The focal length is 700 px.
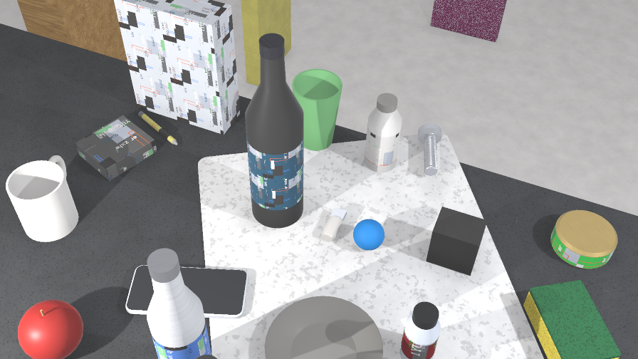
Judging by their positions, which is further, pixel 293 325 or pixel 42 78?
pixel 42 78

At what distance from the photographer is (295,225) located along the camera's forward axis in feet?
3.345

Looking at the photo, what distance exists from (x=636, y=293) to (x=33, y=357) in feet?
2.569

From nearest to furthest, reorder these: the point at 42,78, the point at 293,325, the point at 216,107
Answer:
1. the point at 293,325
2. the point at 216,107
3. the point at 42,78

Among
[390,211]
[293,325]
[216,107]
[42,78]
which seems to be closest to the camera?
[293,325]

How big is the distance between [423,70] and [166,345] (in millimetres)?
2015

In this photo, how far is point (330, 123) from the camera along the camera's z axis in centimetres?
108.7

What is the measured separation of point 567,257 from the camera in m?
0.975

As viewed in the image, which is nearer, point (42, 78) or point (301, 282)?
point (301, 282)

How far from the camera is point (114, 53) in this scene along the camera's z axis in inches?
97.70

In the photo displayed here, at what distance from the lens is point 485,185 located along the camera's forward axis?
108.5 cm

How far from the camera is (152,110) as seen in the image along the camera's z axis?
3.878ft

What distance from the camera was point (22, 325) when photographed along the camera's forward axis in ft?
2.730

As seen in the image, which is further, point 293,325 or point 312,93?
point 312,93

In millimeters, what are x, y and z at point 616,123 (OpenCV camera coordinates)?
(1029, -193, 2417)

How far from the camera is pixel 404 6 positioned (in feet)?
9.478

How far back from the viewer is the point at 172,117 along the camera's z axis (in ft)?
3.847

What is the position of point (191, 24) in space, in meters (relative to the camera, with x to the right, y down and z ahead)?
(-0.184, -0.223, 1.010)

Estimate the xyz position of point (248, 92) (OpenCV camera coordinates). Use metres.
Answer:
(-0.250, -0.311, 2.493)

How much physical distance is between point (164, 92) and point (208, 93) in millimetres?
88

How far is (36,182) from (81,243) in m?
0.111

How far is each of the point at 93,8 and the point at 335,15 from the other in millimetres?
974

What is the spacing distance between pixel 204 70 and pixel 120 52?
1.577 metres
